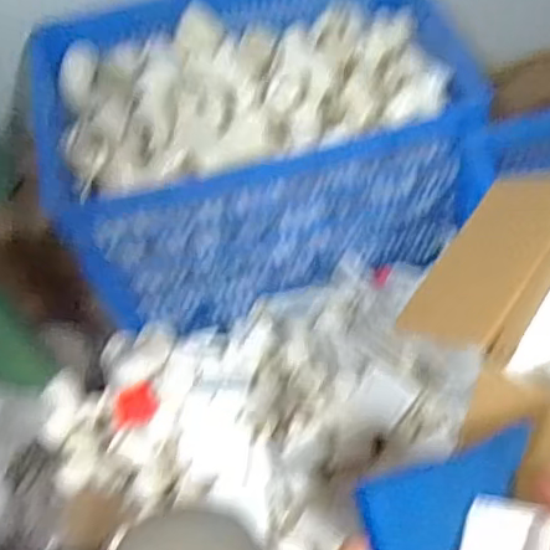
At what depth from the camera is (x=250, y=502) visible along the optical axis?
1.038 metres

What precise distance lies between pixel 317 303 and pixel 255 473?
313mm

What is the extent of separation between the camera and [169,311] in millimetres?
1226

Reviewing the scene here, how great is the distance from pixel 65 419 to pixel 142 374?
16.6cm

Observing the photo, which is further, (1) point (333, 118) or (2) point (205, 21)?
(2) point (205, 21)

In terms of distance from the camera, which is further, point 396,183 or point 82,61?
point 82,61

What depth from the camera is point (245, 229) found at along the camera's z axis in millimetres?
1119

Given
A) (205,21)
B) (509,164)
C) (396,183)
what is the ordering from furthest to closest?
(205,21)
(396,183)
(509,164)

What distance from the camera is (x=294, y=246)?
116.6cm

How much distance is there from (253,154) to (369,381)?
0.381 m

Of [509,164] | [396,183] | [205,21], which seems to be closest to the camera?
[509,164]

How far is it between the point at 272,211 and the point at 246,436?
1.117ft

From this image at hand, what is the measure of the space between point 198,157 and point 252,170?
0.299ft

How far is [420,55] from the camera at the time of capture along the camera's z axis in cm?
117.0

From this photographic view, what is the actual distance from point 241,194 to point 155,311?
265 mm

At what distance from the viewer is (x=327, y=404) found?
1118 mm

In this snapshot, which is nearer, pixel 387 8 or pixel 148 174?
pixel 148 174

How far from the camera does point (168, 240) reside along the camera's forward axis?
3.662 ft

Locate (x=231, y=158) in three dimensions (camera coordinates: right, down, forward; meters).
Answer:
(-0.060, -0.167, 1.080)

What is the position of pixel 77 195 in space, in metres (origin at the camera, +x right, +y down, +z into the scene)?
(-0.289, -0.115, 1.131)

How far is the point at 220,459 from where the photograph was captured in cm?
106.1

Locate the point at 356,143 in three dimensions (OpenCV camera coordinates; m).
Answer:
(0.123, -0.193, 1.078)

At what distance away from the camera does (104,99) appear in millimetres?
1239
